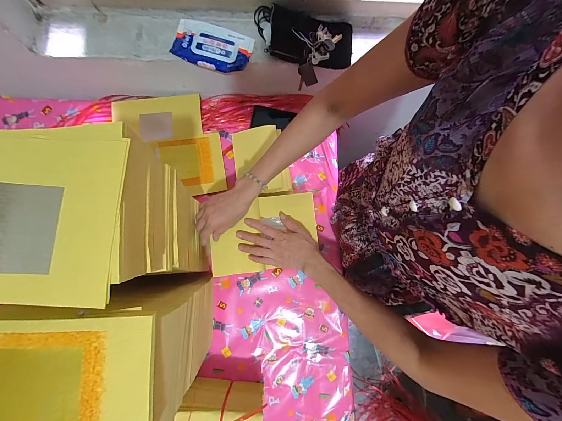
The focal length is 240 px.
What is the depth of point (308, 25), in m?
0.524
